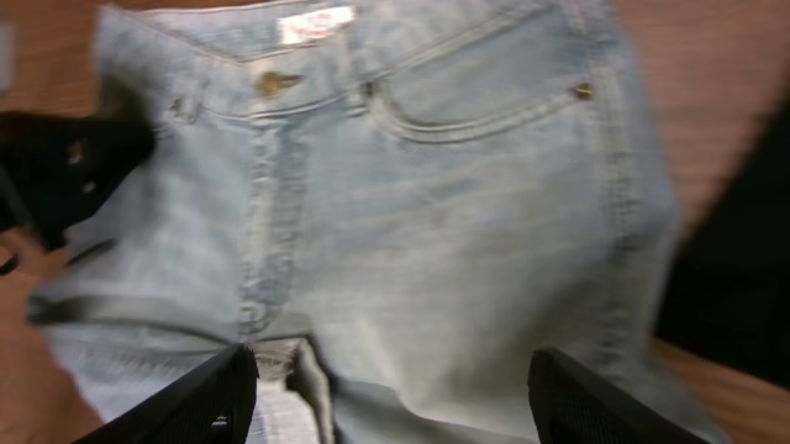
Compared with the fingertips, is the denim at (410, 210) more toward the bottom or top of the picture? Top
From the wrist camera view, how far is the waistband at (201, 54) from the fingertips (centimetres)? 28.3 cm
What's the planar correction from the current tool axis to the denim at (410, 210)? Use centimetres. Right 1.0 cm, down 2.1 cm
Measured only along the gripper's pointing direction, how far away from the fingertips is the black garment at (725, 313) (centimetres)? 7.2 cm
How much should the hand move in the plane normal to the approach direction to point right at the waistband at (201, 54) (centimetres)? Left 13.9 cm, up 6.1 cm
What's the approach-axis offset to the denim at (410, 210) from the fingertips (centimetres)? 14.5 cm
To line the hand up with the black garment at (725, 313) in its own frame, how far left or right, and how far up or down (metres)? Right 0.148 m, down 0.040 m
